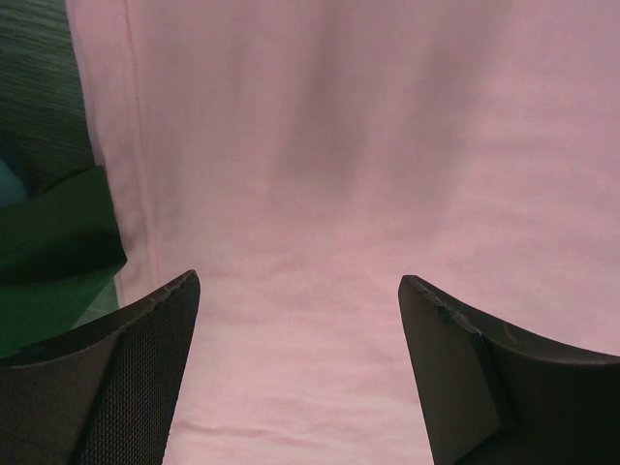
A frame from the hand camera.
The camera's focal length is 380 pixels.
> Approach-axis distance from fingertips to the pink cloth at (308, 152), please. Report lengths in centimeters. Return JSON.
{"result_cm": 6.7}
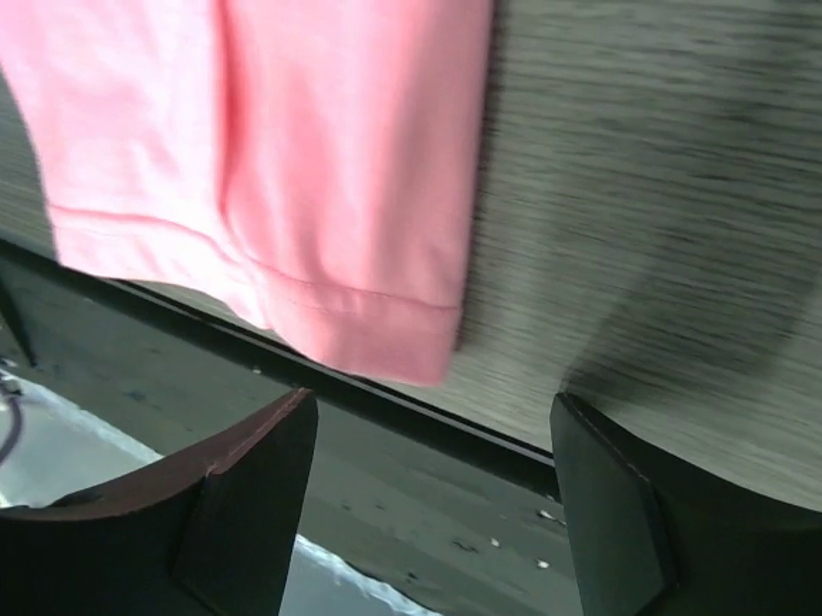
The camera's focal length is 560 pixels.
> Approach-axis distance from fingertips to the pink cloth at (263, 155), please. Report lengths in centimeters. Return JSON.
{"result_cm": 4.1}
